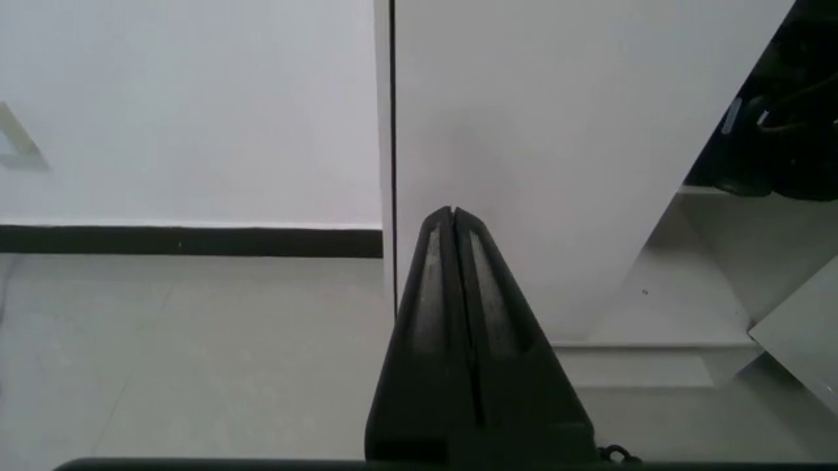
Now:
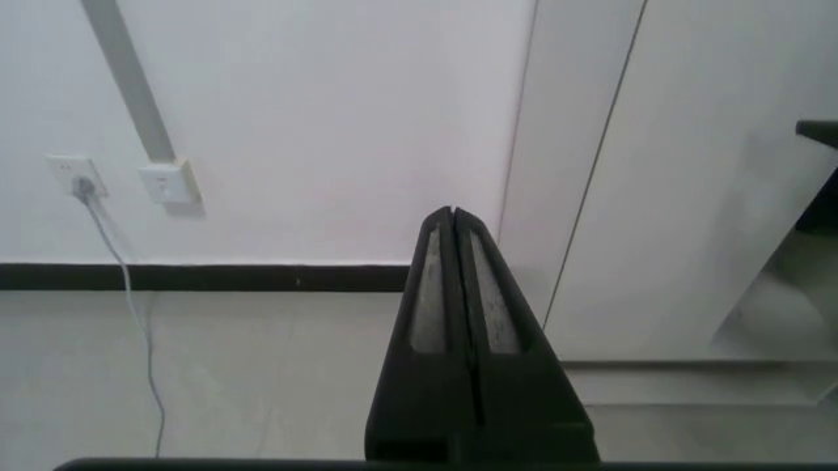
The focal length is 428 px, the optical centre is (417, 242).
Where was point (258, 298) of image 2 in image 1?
[137, 263]
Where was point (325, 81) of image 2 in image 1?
[141, 0]
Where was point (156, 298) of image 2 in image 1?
[24, 262]
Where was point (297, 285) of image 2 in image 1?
[177, 249]
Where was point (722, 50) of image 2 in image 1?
out of view
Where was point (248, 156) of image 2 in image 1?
[76, 98]
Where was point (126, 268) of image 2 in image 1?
out of view
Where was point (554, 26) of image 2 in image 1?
out of view
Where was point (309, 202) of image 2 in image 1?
[166, 154]
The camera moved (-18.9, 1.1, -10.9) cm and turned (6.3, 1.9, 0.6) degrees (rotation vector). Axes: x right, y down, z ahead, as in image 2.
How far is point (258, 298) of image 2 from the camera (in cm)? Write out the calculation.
Same point in image 1: (137, 263)
Lens distortion: small
Corrected for the turn = (137, 263) rotated by (-6.3, -1.9, -0.6) degrees = (113, 315)
Shift in x = 113 - 258 = -145 px
Pixels from centre = 113 - 417 = -304 px
Depth = (focal length * move right - pixels from centre * move ahead) / shift = (428 * (-18.9) - (-304) * (-10.9)) / (-145) = (-8089.2 - 3313.6) / (-145) = -11402.8 / (-145) = 78.6 cm
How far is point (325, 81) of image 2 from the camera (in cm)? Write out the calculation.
Same point in image 1: (141, 0)
Lens distortion: small
Corrected for the turn = (141, 0) rotated by (-6.3, -1.9, -0.6) degrees = (134, 57)
Shift in x = 134 - 325 = -191 px
Pixels from centre = 134 - 417 = -283 px
Depth = (focal length * move right - pixels from centre * move ahead) / shift = (428 * (-18.9) - (-283) * (-10.9)) / (-191) = (-8089.2 - 3084.7) / (-191) = -11173.9 / (-191) = 58.5 cm
